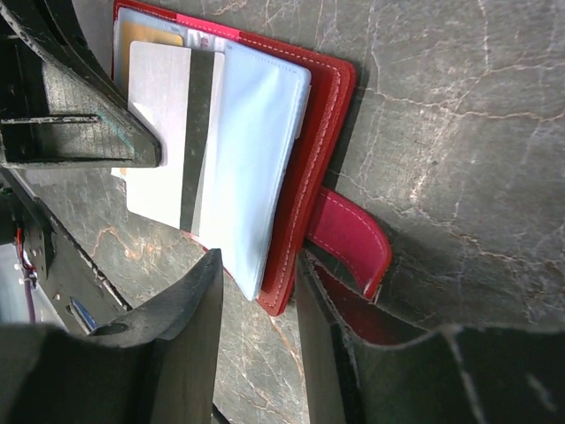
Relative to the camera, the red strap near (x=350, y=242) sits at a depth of 131 mm.
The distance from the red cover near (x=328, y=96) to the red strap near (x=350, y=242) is 49 mm.
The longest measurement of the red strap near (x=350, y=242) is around 34 mm.
